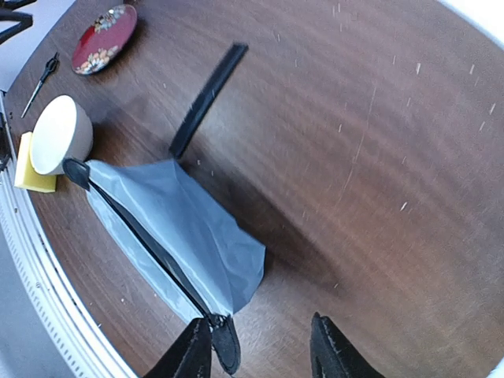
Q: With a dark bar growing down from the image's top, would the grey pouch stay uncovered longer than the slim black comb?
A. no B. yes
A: B
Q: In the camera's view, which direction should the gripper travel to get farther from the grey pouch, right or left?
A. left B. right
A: B
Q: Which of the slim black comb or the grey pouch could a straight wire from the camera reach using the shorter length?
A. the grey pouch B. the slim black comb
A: A
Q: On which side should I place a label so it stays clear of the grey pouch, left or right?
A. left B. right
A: B
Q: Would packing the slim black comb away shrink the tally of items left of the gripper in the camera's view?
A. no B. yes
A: B
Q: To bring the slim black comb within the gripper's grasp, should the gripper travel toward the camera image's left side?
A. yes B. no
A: A
